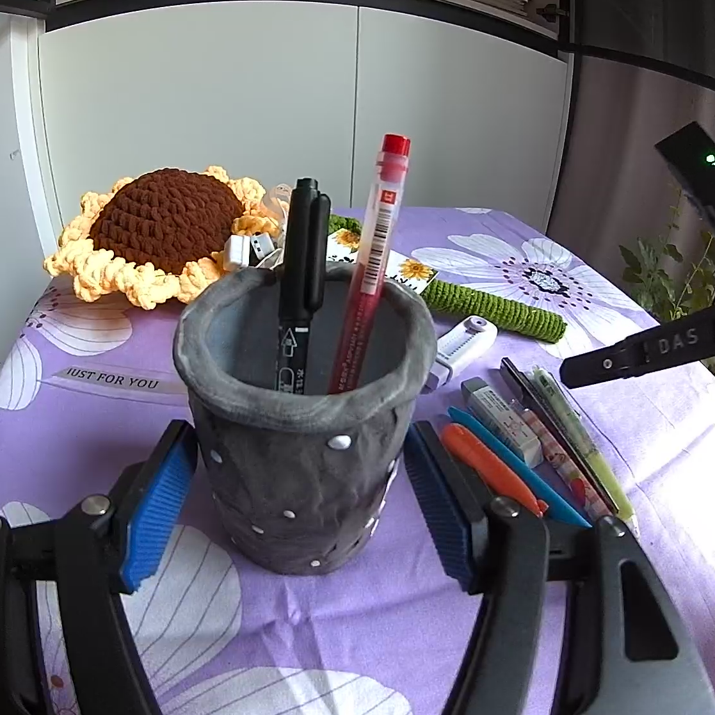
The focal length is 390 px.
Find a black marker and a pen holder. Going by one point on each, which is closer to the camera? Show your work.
Black marker: pixel (300, 288), depth ≈ 11.1 cm
Pen holder: pixel (303, 435), depth ≈ 8.2 cm
Depths: 8.2 < 11.1
Closer to the camera: pen holder
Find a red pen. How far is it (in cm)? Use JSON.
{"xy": [370, 269], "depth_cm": 11.1}
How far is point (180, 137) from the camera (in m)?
0.56
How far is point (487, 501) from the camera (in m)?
0.08
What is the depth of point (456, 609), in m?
0.12
